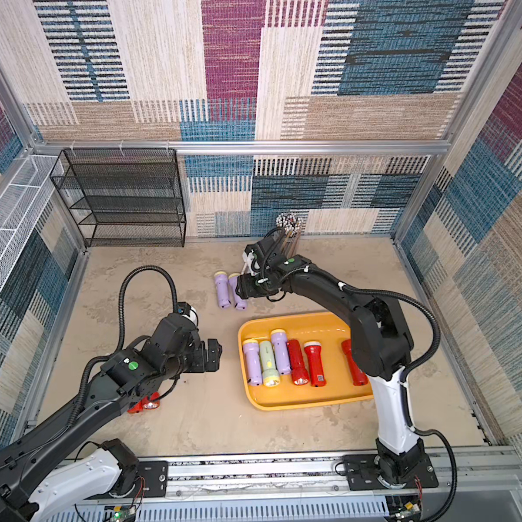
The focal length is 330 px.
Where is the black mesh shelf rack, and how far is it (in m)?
(116, 194), 1.110 m
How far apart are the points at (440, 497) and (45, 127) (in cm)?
133.5
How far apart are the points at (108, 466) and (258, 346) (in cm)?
46.2
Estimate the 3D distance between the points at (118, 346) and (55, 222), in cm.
68.6
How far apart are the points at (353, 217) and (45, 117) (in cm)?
102.9
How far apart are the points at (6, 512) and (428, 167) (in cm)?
125.2
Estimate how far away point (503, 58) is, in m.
0.777
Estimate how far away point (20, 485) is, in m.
0.404
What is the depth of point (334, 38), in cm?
76.0
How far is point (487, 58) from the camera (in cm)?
78.5
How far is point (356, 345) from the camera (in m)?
0.582
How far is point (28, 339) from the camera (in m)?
0.929
